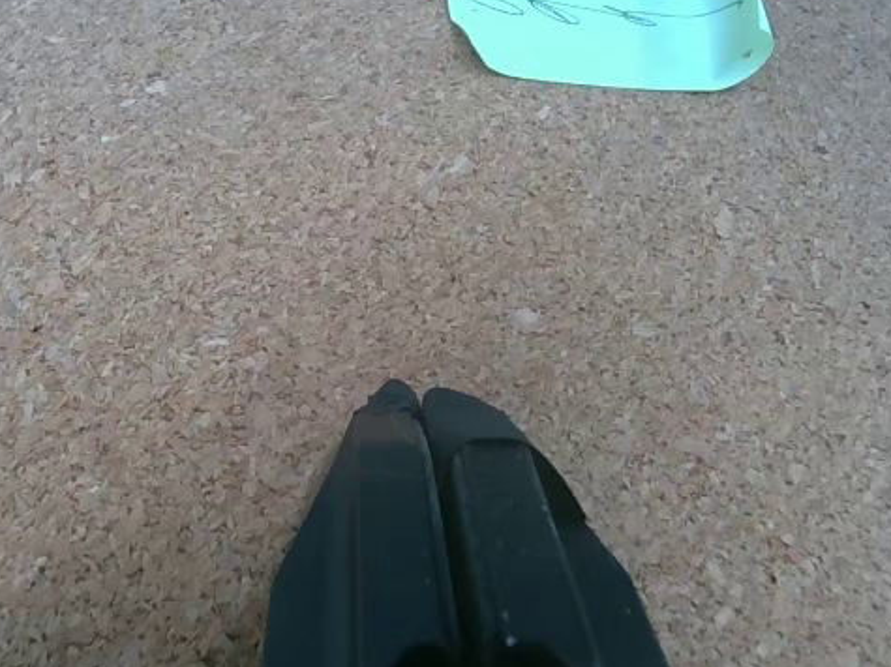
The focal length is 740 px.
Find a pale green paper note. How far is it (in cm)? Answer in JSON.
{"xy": [687, 27], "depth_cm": 16.8}
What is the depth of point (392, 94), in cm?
14.6
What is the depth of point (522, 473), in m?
0.074
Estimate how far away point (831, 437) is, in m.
0.110
